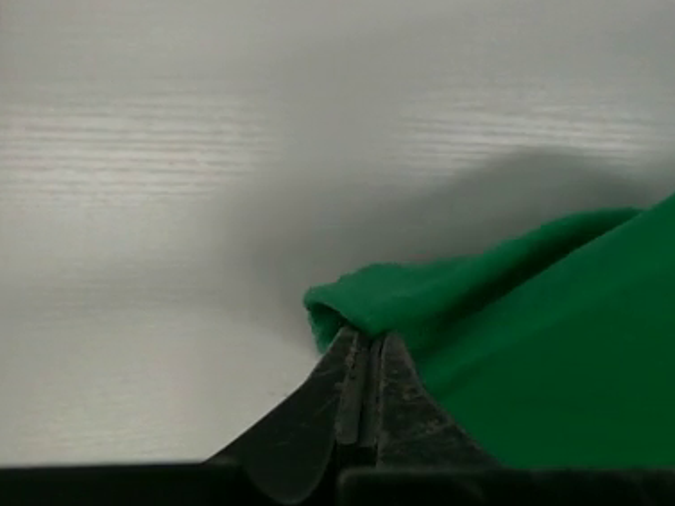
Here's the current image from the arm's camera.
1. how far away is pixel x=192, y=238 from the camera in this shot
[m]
0.350
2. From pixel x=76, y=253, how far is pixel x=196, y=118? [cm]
8.6
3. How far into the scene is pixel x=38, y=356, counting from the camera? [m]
0.347
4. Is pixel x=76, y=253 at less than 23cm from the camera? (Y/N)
N
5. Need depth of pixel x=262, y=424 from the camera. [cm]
9.6
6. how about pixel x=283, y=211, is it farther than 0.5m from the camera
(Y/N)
N
